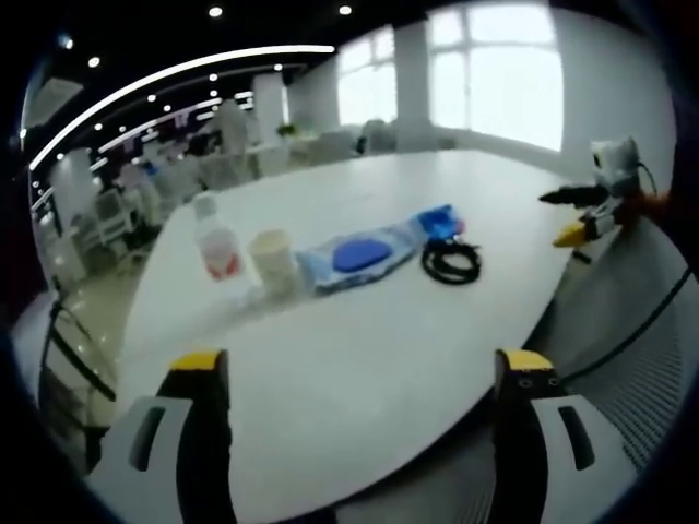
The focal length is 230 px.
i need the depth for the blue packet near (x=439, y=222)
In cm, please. It's 49.0 centimeters away.
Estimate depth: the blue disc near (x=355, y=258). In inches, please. Somewhere near 15.7 inches.
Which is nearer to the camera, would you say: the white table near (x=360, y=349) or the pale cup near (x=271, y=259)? The white table sits closer.
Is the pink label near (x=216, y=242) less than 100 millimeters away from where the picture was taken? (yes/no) No.
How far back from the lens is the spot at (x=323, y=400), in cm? Approximately 20.3 centimeters.
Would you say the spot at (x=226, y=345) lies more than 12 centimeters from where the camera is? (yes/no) Yes.
